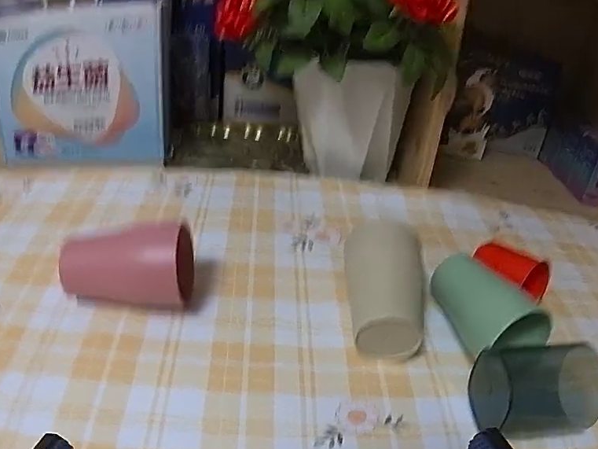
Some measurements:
Give the depth of the beige cup at column 383, row 253 relative to the camera. Measure in cm. 38.5 cm
Set the gripper width for the beige cup at column 383, row 253: how wide is it in cm? 6.1 cm
Estimate the distance that separates the red cup at column 143, row 264 and the beige cup at column 383, row 253. Measure in cm. 19.1 cm
